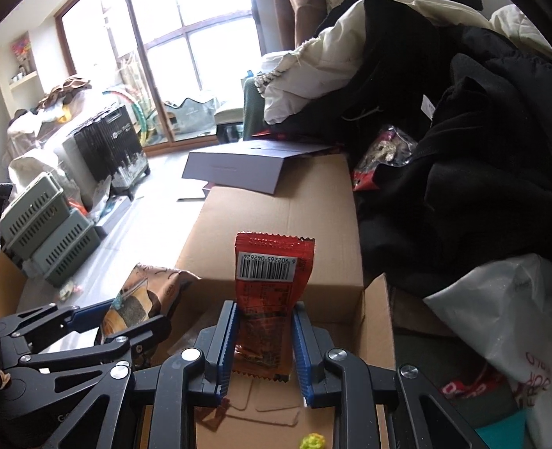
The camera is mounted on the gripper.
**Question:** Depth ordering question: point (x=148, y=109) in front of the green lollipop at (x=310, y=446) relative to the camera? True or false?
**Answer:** False.

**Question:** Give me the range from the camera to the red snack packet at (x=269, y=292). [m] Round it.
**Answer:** 0.11

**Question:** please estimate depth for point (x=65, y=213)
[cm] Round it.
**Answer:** 93

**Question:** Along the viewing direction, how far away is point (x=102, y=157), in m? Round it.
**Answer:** 1.27

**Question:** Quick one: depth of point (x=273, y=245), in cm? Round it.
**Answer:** 11

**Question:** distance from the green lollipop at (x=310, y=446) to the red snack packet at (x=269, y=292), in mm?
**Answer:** 195

